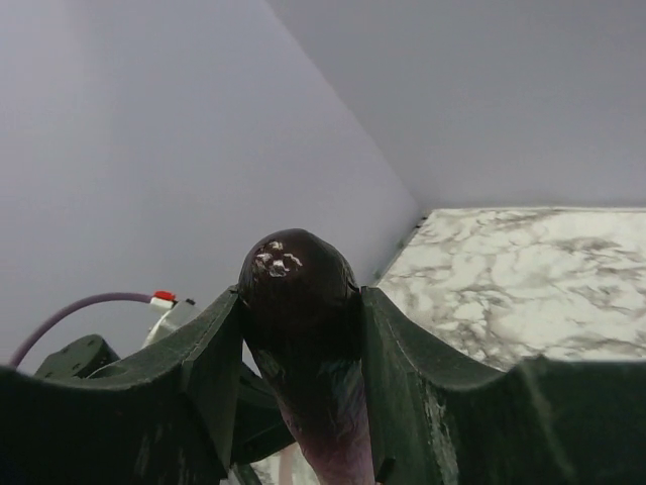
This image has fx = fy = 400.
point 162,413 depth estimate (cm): 6.5
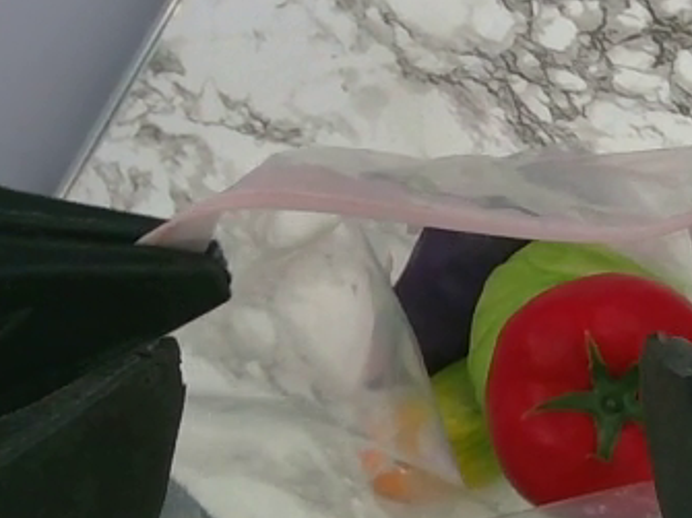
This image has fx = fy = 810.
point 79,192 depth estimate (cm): 64.0
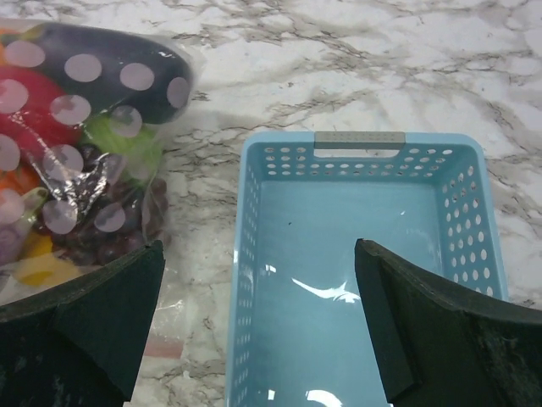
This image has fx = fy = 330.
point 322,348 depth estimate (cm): 31.8
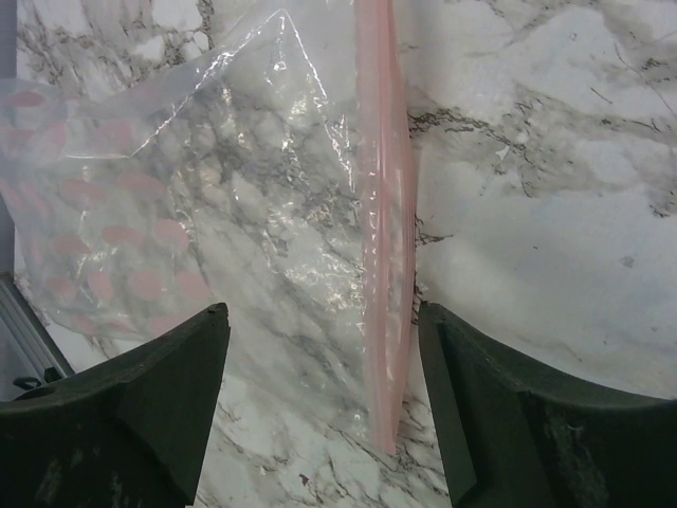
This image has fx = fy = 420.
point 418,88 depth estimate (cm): 19.6
